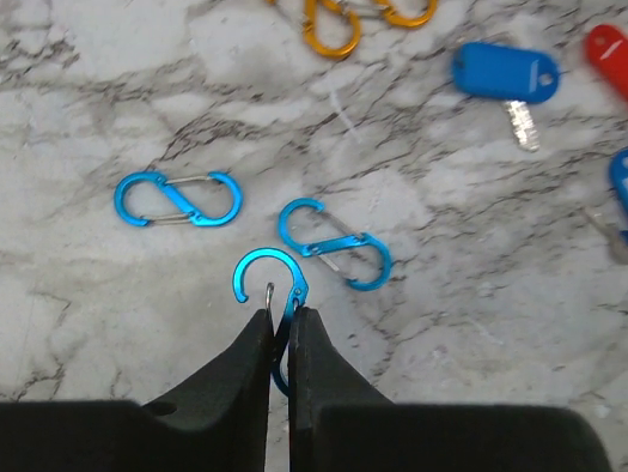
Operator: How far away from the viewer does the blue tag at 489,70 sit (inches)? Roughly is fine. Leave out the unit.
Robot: 8
